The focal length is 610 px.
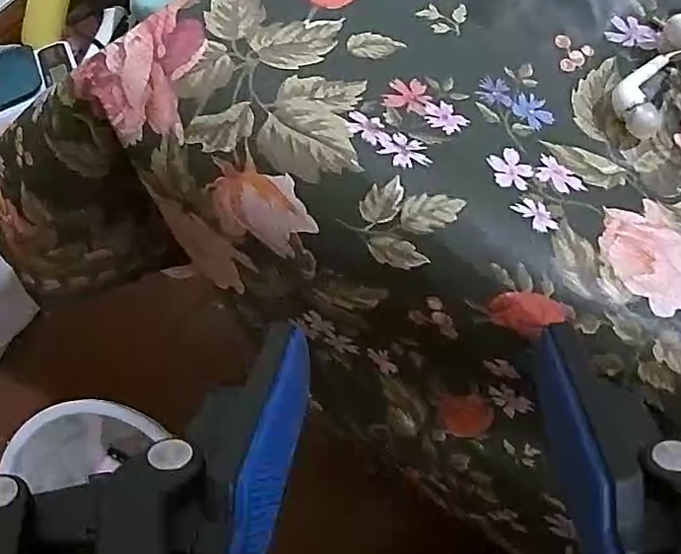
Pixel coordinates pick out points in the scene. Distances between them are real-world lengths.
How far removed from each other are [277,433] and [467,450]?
13.5 cm

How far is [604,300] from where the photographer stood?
0.494ft

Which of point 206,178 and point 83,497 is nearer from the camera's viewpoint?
point 83,497

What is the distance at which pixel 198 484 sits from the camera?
0.078 m

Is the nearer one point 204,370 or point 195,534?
point 195,534

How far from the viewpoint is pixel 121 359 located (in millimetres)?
647

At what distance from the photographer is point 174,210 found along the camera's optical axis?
212mm

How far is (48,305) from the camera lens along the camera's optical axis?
1.159ft

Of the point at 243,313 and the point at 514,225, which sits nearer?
the point at 514,225

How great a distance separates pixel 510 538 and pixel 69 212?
242 millimetres

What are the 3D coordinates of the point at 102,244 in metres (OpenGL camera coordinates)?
(-0.123, 0.013, -0.296)

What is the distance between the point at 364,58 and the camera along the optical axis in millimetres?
186

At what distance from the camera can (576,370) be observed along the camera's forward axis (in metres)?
0.095

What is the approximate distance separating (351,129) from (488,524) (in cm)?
17.7

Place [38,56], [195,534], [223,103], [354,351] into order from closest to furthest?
[195,534] < [223,103] < [354,351] < [38,56]

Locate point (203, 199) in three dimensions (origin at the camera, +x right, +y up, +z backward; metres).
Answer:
(-0.044, 0.024, -0.189)

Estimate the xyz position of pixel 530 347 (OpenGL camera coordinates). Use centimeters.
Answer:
(5.2, -2.0, -16.1)

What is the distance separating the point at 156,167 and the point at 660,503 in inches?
6.83

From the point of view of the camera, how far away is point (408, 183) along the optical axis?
0.163m

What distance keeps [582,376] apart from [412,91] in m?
0.118

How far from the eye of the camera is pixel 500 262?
0.513 ft

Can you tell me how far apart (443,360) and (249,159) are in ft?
0.281

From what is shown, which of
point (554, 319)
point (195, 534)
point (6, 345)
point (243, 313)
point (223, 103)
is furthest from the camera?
point (6, 345)
